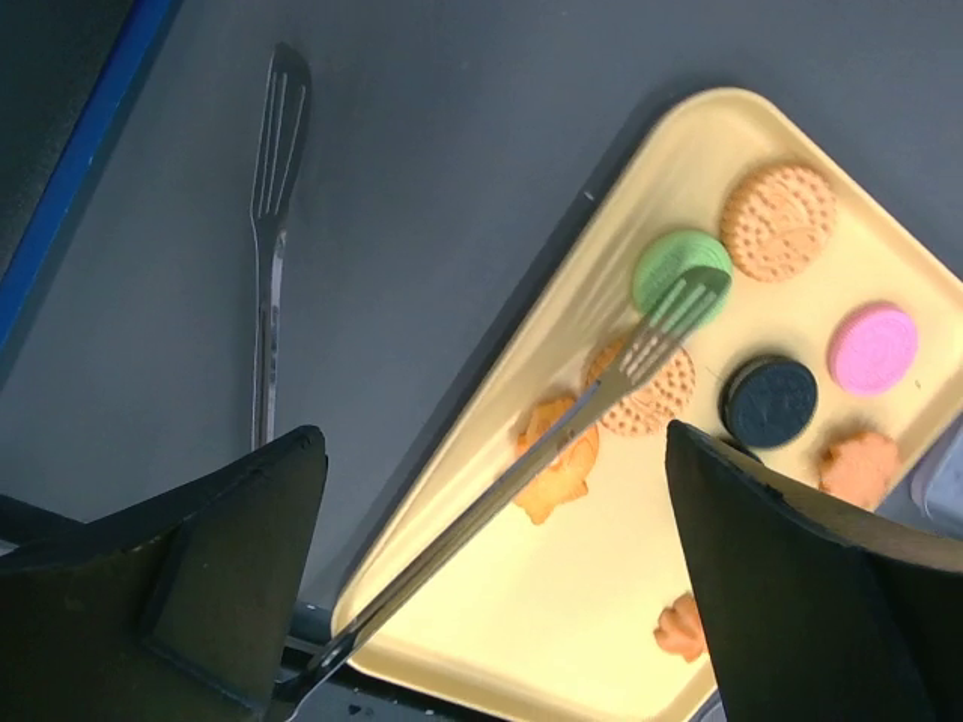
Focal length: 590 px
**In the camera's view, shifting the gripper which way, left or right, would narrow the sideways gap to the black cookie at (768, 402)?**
right

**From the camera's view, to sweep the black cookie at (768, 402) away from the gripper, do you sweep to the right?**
yes

